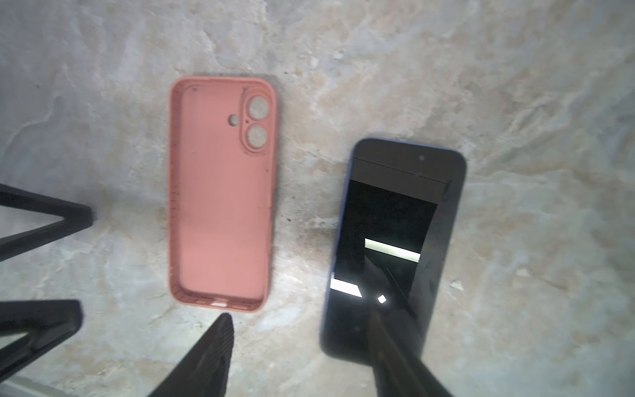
Sideways move to line up with the phone, please. Use m. Format: JSON Count left as positive.
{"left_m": -0.063}

By how much should the gripper move forward to bring its tips level with the phone (m)? Format: JSON
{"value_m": 0.060}

